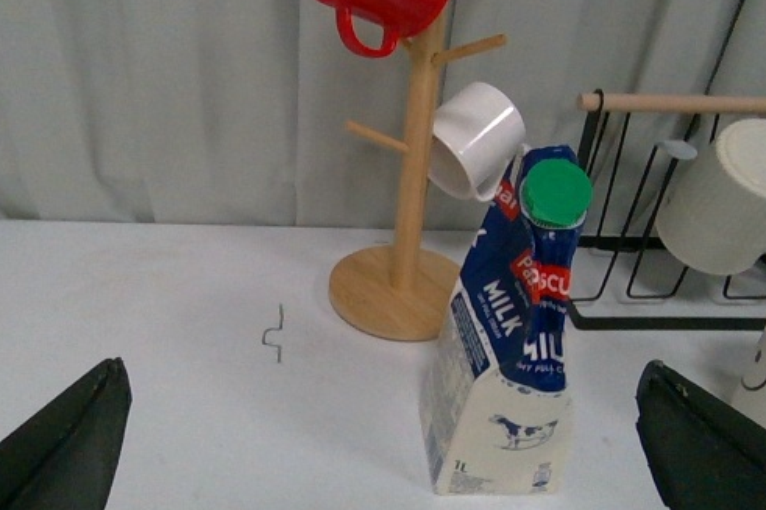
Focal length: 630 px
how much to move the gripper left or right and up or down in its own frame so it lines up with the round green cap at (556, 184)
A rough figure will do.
101 mm to the right, 53 mm down
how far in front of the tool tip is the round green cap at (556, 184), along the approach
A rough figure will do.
179 mm
